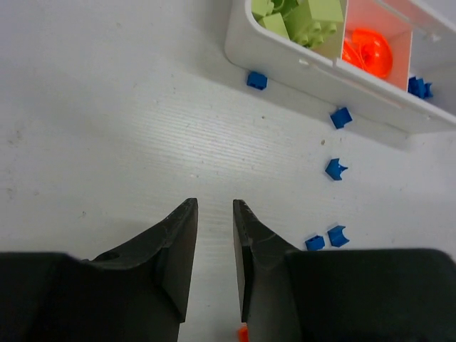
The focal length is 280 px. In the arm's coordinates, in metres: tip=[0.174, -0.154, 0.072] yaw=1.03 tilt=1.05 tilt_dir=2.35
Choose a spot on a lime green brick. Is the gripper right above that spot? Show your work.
Lime green brick: pixel (315, 19)
Spot straight below the gripper: (184, 205)
Gap right in the image ≈ 0.083 m
Gap up in the image ≈ 0.137 m
Image right, in the arm's axes = (cos(yaw), sin(yaw)) = (cos(1.03), sin(1.03)) = (0.515, 0.857)
Image up, in the arm's axes = (-sin(yaw), cos(yaw)) = (-0.857, 0.515)
Move = gap right * image right + gap up * image up = 0.083 * (0.515, 0.857) + 0.137 * (-0.857, 0.515) = (-0.075, 0.142) m
New position = tip + move = (0.174, -0.154) + (-0.075, 0.142) = (0.099, -0.012) m
Length of the move = sqrt((-0.075)^2 + 0.142^2) = 0.161 m
Lined up (within 0.02 m)? 0.161 >= 0.02, so no
